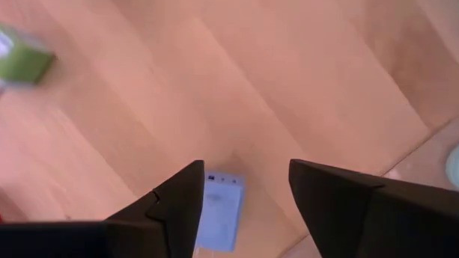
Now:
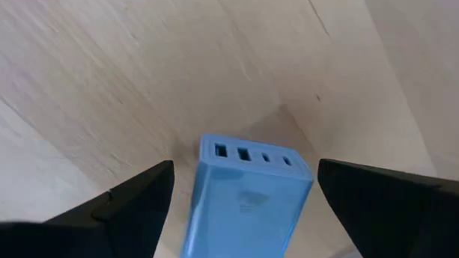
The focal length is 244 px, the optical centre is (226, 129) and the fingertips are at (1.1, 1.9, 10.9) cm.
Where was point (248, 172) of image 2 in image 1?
[212, 185]
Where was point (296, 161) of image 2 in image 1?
[239, 181]
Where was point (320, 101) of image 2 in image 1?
[252, 149]
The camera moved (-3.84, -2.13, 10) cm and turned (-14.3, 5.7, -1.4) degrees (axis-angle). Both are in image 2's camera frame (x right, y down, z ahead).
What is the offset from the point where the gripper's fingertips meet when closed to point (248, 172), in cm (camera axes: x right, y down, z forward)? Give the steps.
In image 1: (212, 185)
Lens distortion: small
Corrected for the turn = (212, 185) rotated by (14.3, -5.7, 1.4) degrees = (187, 123)
Shift in x = 187 - 248 = -61 px
Pixels from centre = 187 - 226 = -39 px
Depth = (focal length * move right - pixels from centre * move ahead) / shift = (244 * (-3.84) - (-39) * 10) / (-61) = (-936.96 - (-390)) / (-61) = -546.96 / (-61) = 9.0 cm
Right of the camera = (x - centre x) * depth / focal length = (248 - 226) * 9.0 / 244 = 0.8 cm
Down from the camera = (y - centre y) * depth / focal length = (172 - 129) * 9.0 / 244 = 1.6 cm
From the fingertips = (right, down, depth) - fingertips = (0.8, 1.6, 9.0) - (1.1, 1.9, 10.9) = (-0.3, -0.3, -1.9) cm
Would closing now pinch that exact spot? yes
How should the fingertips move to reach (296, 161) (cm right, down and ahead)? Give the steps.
In image 1: (239, 181)
Lens distortion: small
Corrected for the turn = (239, 181) rotated by (14.3, -5.7, 1.4) degrees = (214, 119)
Shift in x = 214 - 296 = -82 px
Pixels from centre = 214 - 226 = -12 px
Depth = (focal length * move right - pixels from centre * move ahead) / shift = (244 * (-3.84) - (-12) * 10) / (-82) = (-936.96 - (-120)) / (-82) = -816.96 / (-82) = 10.0 cm
Right of the camera = (x - centre x) * depth / focal length = (296 - 226) * 10.0 / 244 = 2.9 cm
Down from the camera = (y - centre y) * depth / focal length = (161 - 129) * 10.0 / 244 = 1.3 cm
From the fingertips = (right, down, depth) - fingertips = (2.9, 1.3, 10.0) - (1.1, 1.9, 10.9) = (1.8, -0.6, -0.9) cm
Would closing now pinch that exact spot? yes
